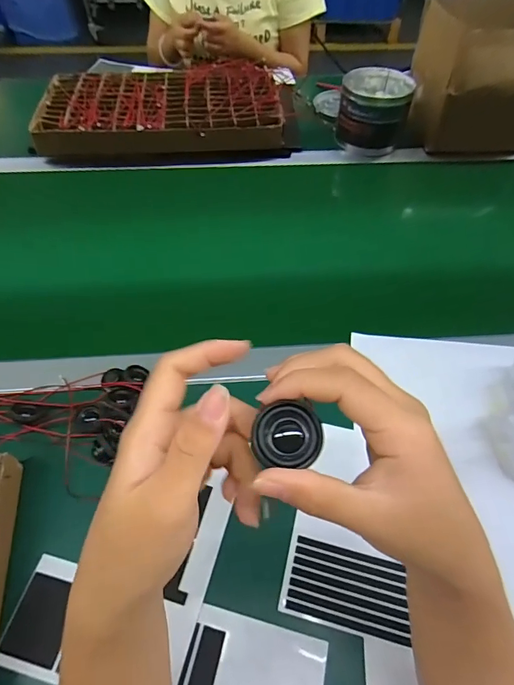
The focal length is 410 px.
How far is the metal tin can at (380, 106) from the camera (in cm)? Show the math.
Opposite edges: (375, 66), (375, 157)
True span ≈ 16.9 cm
Apparent span = 157 − 66 = 91 px
Depth = focal length × true span / apparent span = 410 × 16.9 / 91 = 76.1 cm
